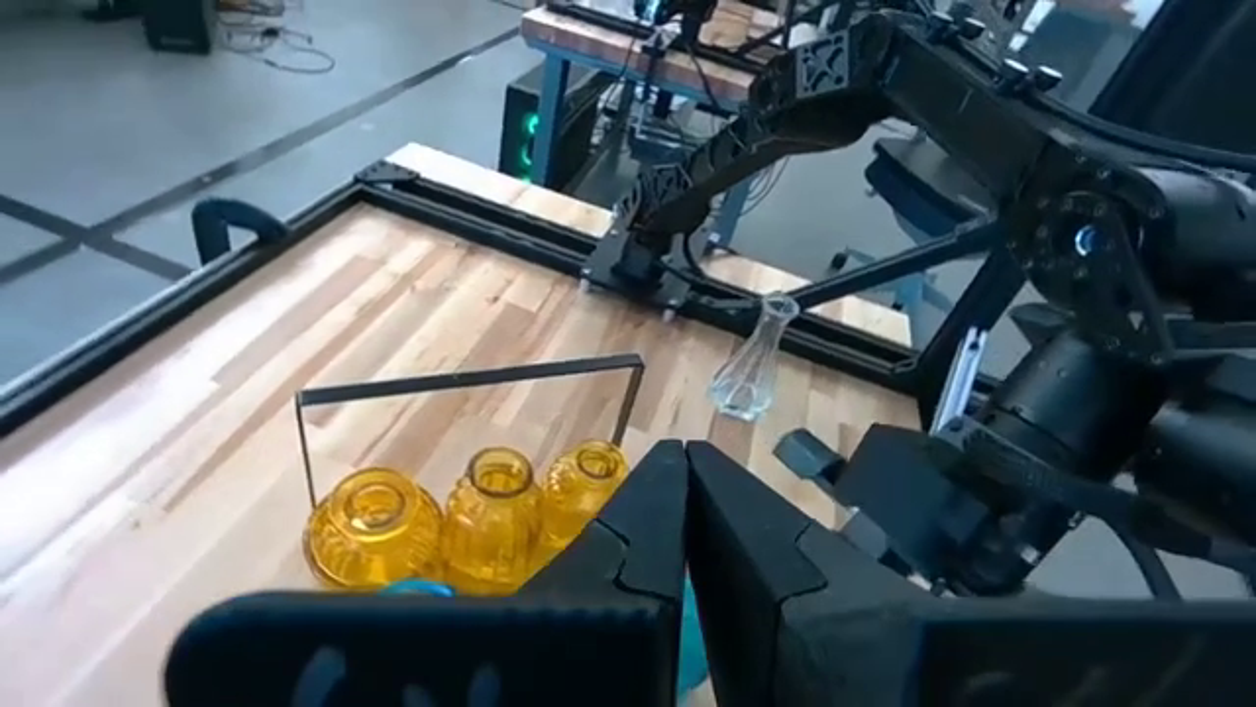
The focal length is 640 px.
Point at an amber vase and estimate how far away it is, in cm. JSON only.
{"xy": [491, 531], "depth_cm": 35.1}
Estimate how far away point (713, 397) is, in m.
0.67
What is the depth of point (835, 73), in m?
0.41
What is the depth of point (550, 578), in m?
0.06
